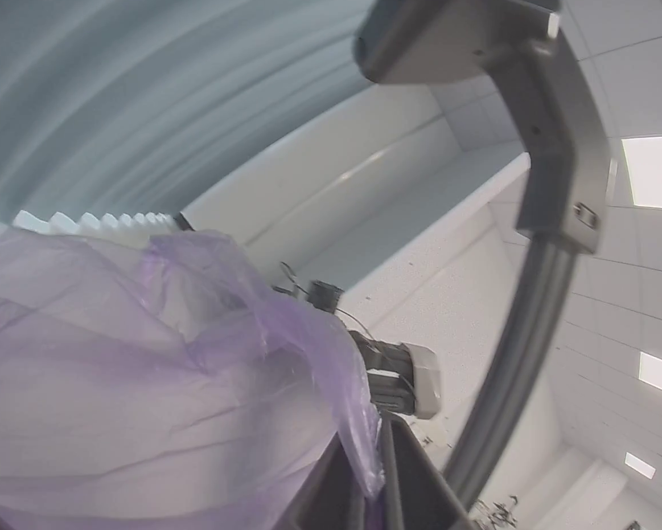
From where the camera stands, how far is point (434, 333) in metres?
2.632

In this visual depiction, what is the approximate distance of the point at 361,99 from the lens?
2.274m

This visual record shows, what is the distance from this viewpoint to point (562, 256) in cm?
16.0

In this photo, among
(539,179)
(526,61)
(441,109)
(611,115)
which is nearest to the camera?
(526,61)

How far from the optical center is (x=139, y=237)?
149.9 cm

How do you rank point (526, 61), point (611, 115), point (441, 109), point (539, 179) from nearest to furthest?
point (526, 61) → point (539, 179) → point (611, 115) → point (441, 109)

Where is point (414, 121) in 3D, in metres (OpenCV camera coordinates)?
(0.719, -1.282, 2.409)

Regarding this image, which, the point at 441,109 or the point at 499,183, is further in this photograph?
the point at 441,109

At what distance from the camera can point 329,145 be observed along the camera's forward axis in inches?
93.47

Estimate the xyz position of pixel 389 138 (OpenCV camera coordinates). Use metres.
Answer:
(0.490, -1.106, 2.420)

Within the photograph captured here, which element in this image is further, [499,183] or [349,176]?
[349,176]

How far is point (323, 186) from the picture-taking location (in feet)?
8.054

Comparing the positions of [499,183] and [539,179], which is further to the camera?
[499,183]

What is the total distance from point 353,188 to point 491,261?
1554 mm

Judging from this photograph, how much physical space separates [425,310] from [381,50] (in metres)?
2.668

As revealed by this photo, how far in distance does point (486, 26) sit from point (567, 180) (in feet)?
0.343

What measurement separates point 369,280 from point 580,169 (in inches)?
57.45

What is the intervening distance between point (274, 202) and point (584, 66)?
7.640 ft

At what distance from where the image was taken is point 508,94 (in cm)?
16.2

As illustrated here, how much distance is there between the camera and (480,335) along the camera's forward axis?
2.656 meters

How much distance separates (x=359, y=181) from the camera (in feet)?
8.137

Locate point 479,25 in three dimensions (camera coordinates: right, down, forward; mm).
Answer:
(73, -125, 115)

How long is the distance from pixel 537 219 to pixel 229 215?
2451 mm
